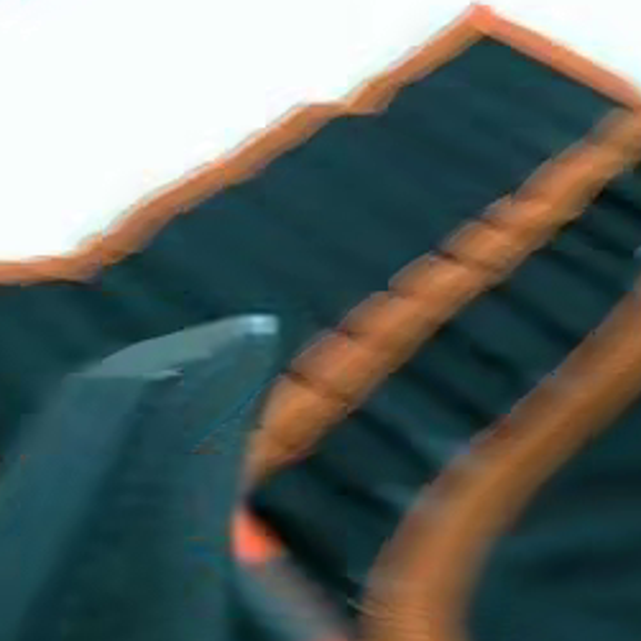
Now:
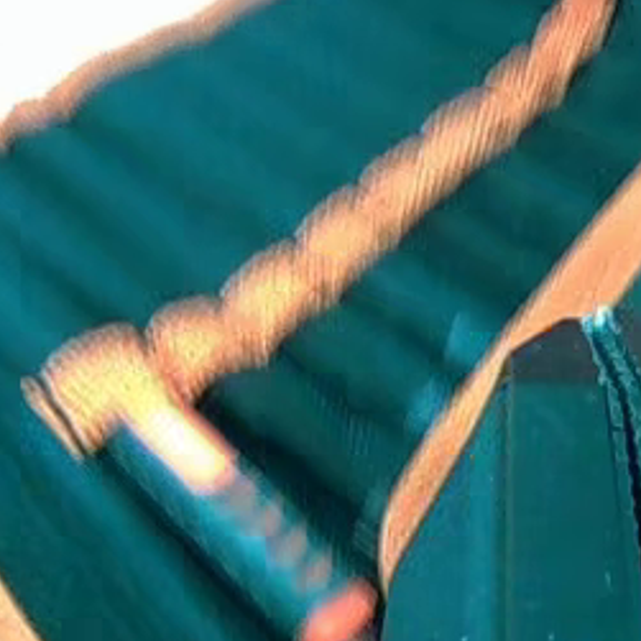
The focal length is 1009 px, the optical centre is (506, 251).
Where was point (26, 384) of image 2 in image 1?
hidden
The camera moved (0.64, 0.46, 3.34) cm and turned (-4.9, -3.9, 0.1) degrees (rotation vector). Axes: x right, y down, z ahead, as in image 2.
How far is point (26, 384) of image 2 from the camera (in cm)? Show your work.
In image 1: hidden, so can't triangulate
Depth ≈ 14.6 cm
